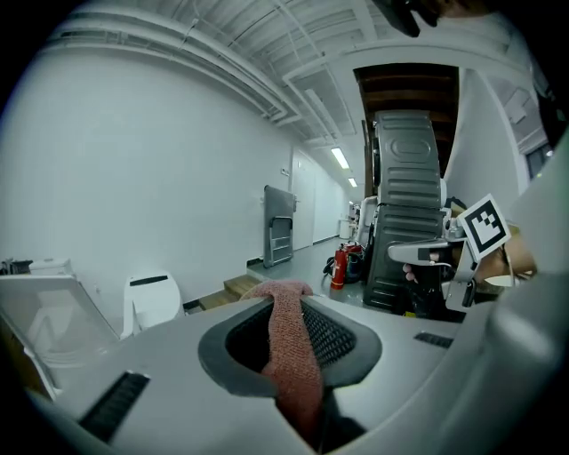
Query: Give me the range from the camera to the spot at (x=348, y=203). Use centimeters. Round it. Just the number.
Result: 529
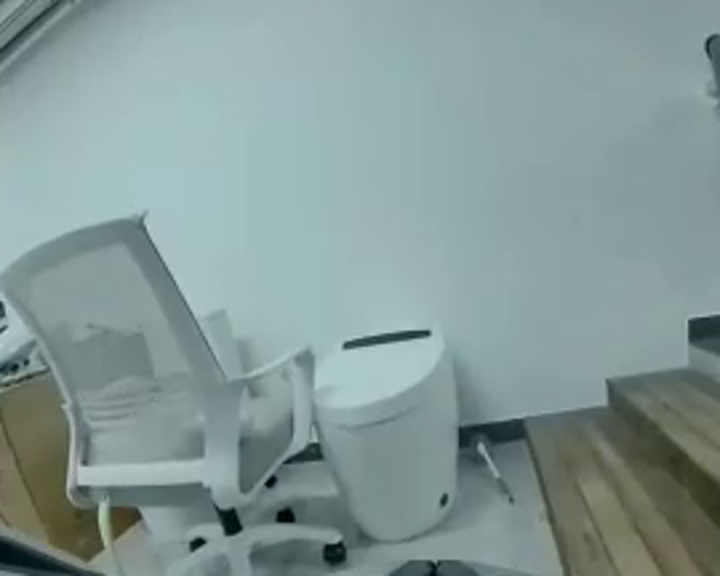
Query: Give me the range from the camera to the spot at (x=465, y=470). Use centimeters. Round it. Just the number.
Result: 128
